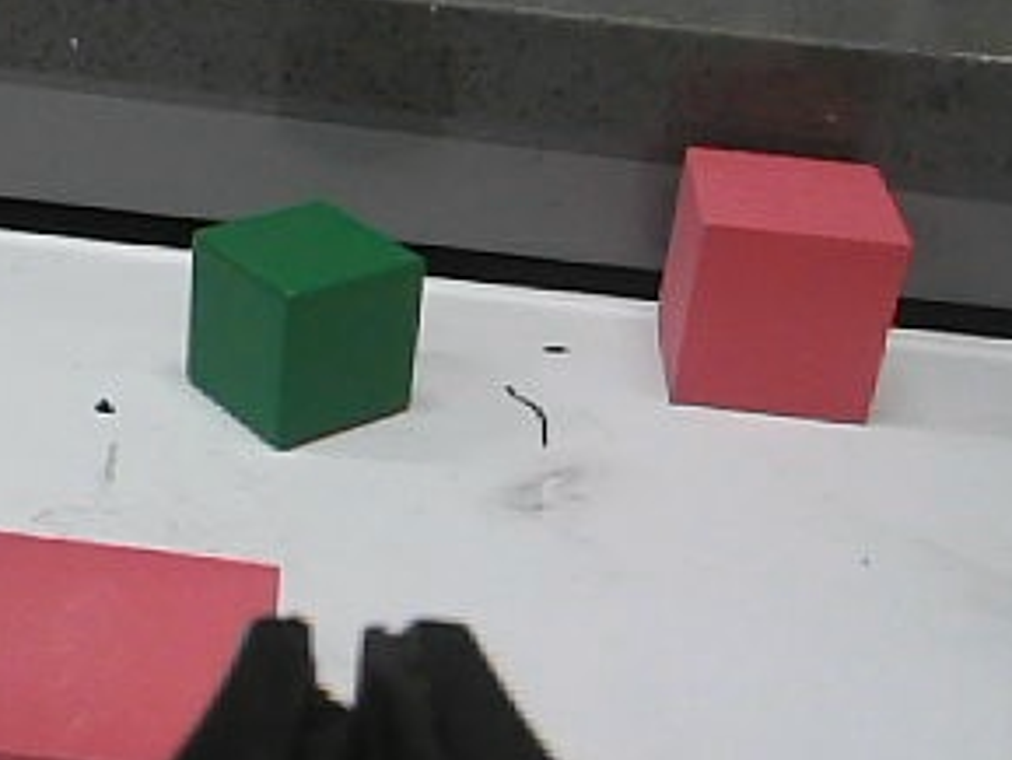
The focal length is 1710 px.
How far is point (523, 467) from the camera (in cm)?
48.3
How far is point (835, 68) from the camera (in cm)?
54.2
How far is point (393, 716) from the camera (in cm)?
11.0
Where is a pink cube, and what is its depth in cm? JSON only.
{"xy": [789, 246], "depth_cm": 49.3}
